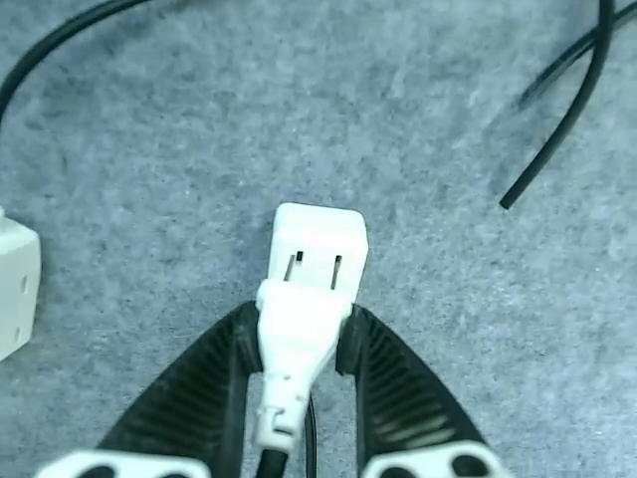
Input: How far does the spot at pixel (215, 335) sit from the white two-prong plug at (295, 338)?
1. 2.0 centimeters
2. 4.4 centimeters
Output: 1. 2.0 centimeters
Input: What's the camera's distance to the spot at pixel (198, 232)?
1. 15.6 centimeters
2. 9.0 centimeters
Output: 1. 15.6 centimeters
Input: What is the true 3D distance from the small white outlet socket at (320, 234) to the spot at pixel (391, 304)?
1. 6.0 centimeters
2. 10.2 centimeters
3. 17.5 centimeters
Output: 1. 6.0 centimeters
